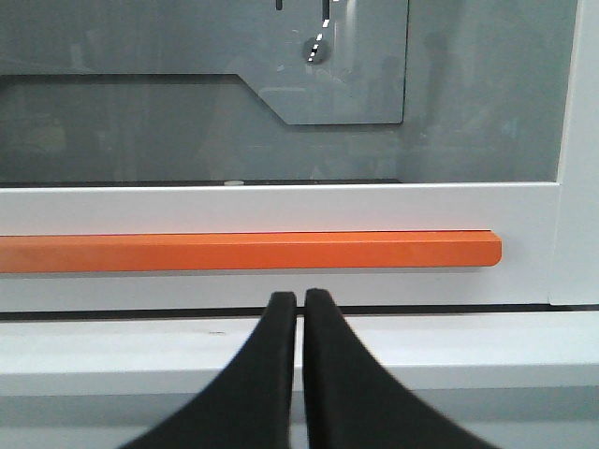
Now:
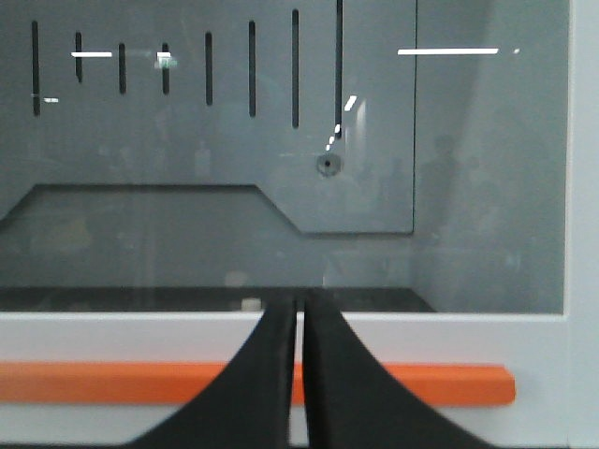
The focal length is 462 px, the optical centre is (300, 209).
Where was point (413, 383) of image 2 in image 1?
[398, 248]
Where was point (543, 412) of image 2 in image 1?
[526, 272]
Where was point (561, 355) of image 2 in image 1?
[548, 218]
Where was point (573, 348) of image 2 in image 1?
[561, 211]
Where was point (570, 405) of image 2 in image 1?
[553, 266]
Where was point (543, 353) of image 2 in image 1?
[531, 216]
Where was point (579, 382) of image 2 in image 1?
[565, 243]
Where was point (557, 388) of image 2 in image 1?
[542, 250]
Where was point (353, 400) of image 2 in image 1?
on the gripper
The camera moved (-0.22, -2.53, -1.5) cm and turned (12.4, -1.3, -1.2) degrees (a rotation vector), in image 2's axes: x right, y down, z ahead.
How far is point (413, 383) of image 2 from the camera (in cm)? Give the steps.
In image 1: (398, 248)
Lens distortion: small
Without the rotation = (398, 248) rotated by (-12.4, 1.3, 1.2) degrees = (412, 355)
Shift in y = 355 - 383 = -28 px
Pixels from centre = 355 - 209 = 146 px
Depth = (focal length * move down - pixels from centre * move ahead) / shift = (462 * (-2.53) - 146 * (-1.5)) / (-28) = (-1168.86 - (-219)) / (-28) = -949.86 / (-28) = 33.9 cm
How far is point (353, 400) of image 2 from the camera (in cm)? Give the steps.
In image 1: it moves with the camera, so can't triangulate
Estimated depth ≈ 7.0 cm
